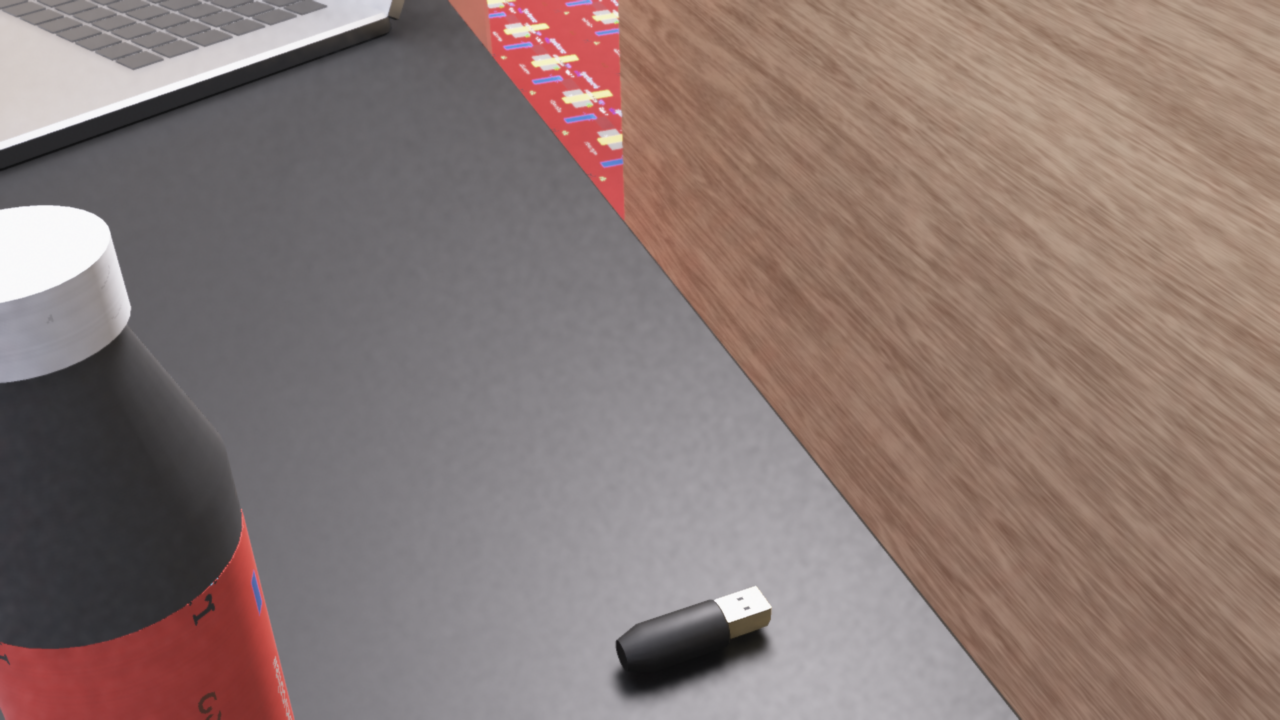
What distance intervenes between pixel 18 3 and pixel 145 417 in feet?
1.91

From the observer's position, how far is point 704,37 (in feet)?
3.28

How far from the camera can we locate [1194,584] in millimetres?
597

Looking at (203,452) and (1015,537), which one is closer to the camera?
(203,452)

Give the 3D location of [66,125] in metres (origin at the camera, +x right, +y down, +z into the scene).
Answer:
(-0.246, -0.101, 0.563)

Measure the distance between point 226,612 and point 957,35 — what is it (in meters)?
0.56

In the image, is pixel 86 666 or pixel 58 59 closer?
pixel 86 666

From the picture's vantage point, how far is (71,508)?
0.647ft

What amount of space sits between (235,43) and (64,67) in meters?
0.08

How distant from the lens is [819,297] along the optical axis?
908mm

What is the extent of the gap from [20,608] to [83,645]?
0.01m

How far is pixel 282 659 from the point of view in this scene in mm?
319

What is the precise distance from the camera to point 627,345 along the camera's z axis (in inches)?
16.94

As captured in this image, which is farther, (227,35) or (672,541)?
(227,35)

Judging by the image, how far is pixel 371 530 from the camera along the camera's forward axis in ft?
1.17

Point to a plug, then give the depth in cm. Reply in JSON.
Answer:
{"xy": [691, 631], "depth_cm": 31.0}

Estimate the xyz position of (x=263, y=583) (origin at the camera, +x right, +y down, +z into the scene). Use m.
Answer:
(-0.098, 0.058, 0.341)

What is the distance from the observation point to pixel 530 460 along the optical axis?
381 millimetres
